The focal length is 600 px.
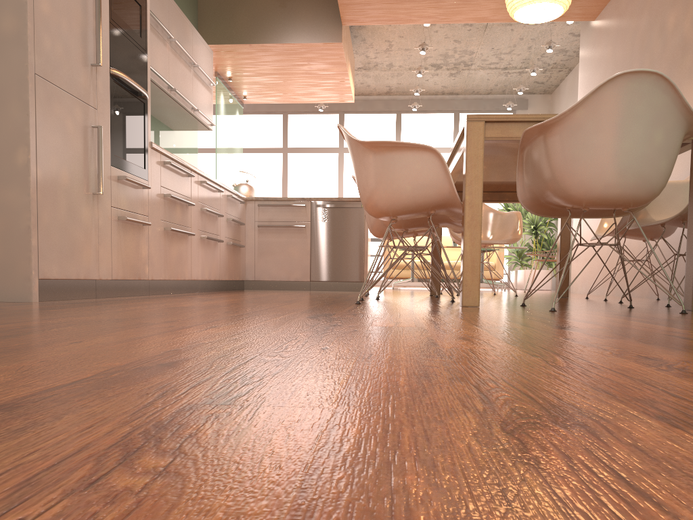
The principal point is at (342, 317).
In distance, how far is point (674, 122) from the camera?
2.20 meters

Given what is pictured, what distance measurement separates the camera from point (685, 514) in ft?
0.90

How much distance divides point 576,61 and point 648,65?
14.9 feet

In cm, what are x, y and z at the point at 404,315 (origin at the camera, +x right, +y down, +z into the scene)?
(19, -1, 187)

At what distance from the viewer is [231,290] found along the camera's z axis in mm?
5263

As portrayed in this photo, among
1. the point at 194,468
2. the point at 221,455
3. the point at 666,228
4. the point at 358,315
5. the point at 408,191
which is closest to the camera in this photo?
the point at 194,468

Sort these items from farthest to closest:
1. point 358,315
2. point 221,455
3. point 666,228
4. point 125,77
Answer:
point 666,228, point 125,77, point 358,315, point 221,455

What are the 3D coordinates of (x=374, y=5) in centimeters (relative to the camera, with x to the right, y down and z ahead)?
(32, -306, 585)

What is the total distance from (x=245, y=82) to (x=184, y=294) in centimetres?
485

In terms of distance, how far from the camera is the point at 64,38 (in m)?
2.56

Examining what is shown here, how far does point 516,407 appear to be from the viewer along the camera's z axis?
0.50m

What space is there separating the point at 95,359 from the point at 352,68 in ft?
26.5

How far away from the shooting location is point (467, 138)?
252 centimetres

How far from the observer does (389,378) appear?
650 mm

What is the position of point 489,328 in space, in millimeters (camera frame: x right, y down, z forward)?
(338, 24, 1369)

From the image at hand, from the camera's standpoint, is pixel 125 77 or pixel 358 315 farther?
pixel 125 77

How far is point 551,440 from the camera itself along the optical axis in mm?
402

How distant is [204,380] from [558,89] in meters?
10.8

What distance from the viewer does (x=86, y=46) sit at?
2.74m

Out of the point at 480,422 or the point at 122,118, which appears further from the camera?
the point at 122,118

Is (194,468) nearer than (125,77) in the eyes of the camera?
Yes

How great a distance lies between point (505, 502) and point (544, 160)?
92.4 inches

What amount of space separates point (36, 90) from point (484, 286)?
9142 mm
